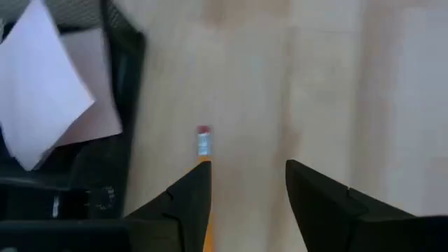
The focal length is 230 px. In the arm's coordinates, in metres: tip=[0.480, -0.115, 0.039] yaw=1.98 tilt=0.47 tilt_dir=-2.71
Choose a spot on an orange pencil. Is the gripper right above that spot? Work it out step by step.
Orange pencil: at (203, 151)
Spot straight below the gripper: (242, 164)
Error right in the image ≈ -0.026 m
Error up in the image ≈ 0.009 m
Image right, in the arm's axes = (cos(yaw), sin(yaw)) = (cos(1.98), sin(1.98)) = (-0.398, 0.917)
Image up, in the arm's axes = (-sin(yaw), cos(yaw)) = (-0.917, -0.398)
Move = error right × image right + error up × image up = -0.026 × (-0.398, 0.917) + 0.009 × (-0.917, -0.398) = (0.002, -0.027) m
New position = tip + move = (0.480, -0.115) + (0.002, -0.027) = (0.482, -0.142) m
Distance to move = √(0.002² + (-0.027)²) = 0.027 m
Lined up (within 0.02 m)? 0.027 ≥ 0.02, so no
